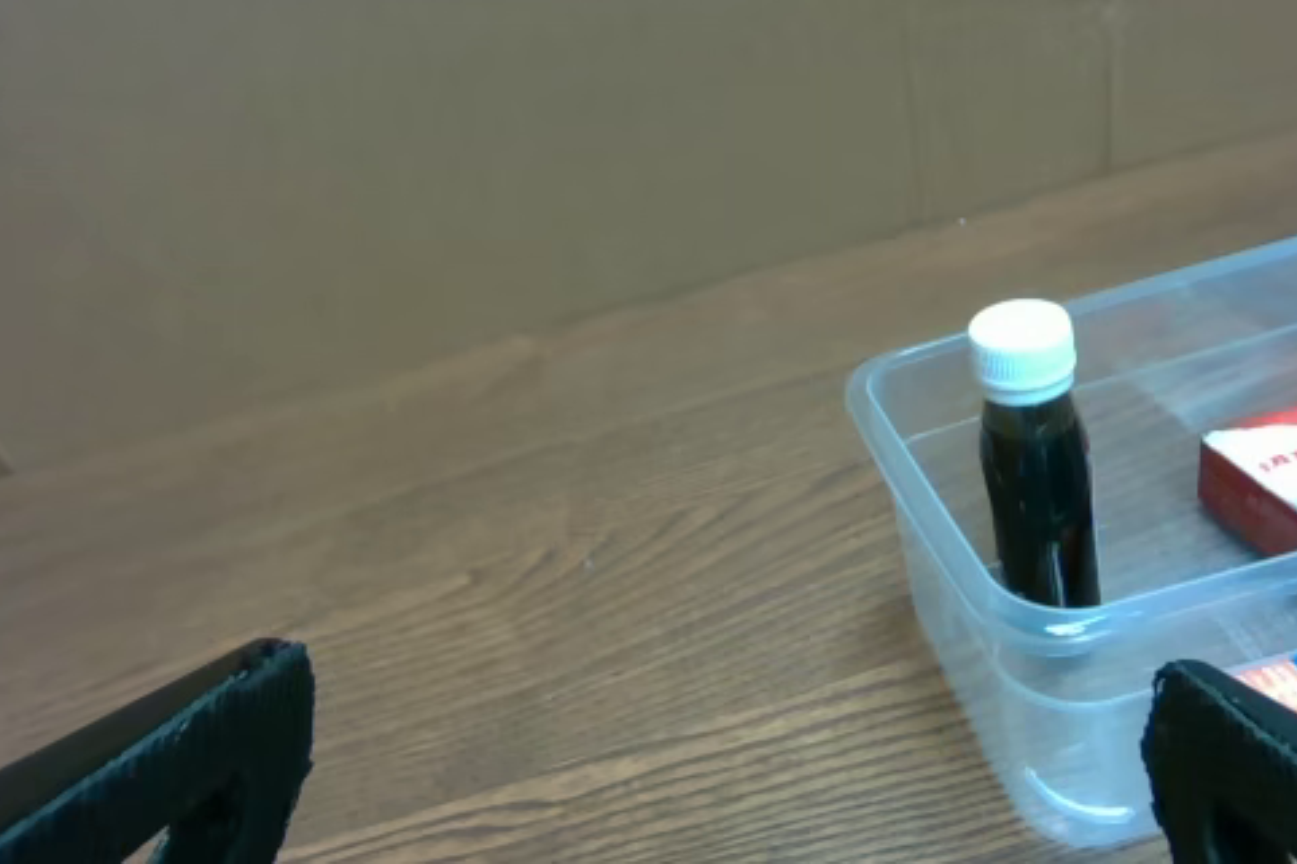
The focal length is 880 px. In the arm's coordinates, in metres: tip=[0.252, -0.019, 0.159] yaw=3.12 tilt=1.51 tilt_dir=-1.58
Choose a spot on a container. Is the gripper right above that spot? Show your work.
Container: at (1271, 327)
Spot straight below the gripper: below the image
Offset right in the image ≈ 0.175 m
Offset up in the image ≈ 0.208 m
Image right, in the arm's axes = (cos(yaw), sin(yaw)) = (cos(3.12), sin(3.12)) = (-1.000, 0.022)
Image up, in the arm's axes = (-sin(yaw), cos(yaw)) = (-0.022, -1.000)
Move = offset right × image right + offset up × image up = 0.175 × (-1.000, 0.022) + 0.208 × (-0.022, -1.000) = (-0.180, -0.204) m
New position = tip + move = (0.252, -0.019) + (-0.180, -0.204) = (0.072, -0.223) m
Length of the move = √((-0.180)² + (-0.204)²) = 0.272 m
Lined up (within 0.02 m)? 0.272 ≥ 0.02, so no
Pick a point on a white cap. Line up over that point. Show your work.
White cap: at (1021, 329)
Spot straight below the gripper: below the image
Offset right in the image ≈ 0.076 m
Offset up in the image ≈ 0.165 m
Image right, in the arm's axes = (cos(yaw), sin(yaw)) = (cos(3.12), sin(3.12)) = (-1.000, 0.022)
Image up, in the arm's axes = (-sin(yaw), cos(yaw)) = (-0.022, -1.000)
Move = offset right × image right + offset up × image up = 0.076 × (-1.000, 0.022) + 0.165 × (-0.022, -1.000) = (-0.080, -0.163) m
New position = tip + move = (0.252, -0.019) + (-0.080, -0.163) = (0.172, -0.182) m
Length of the move = √((-0.080)² + (-0.163)²) = 0.182 m
Lined up before the move (within 0.02 m)? 0.182 ≥ 0.02, so no
